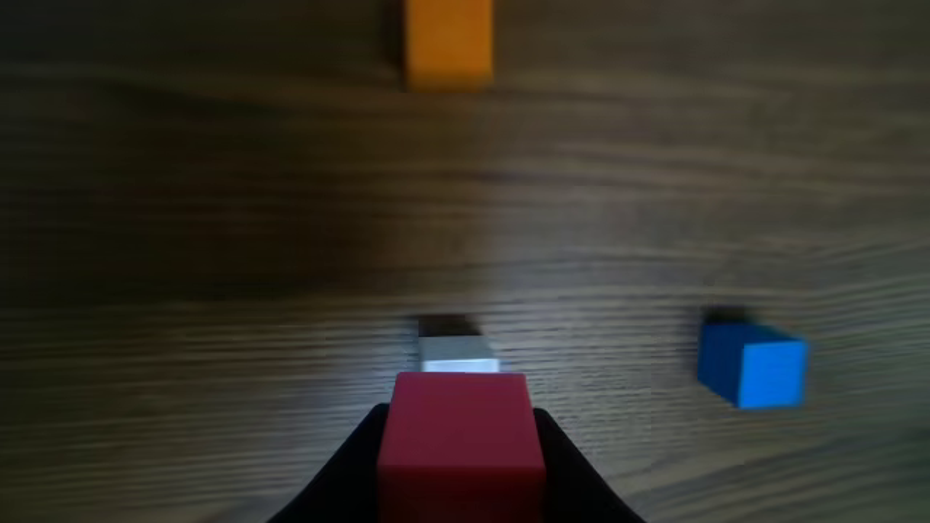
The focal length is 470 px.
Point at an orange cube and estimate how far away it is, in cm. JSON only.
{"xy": [451, 23], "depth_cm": 14.6}
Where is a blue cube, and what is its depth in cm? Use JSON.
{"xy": [753, 358], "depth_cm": 17.5}
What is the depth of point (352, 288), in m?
0.179
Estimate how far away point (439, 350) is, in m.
0.174
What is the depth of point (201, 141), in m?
0.166
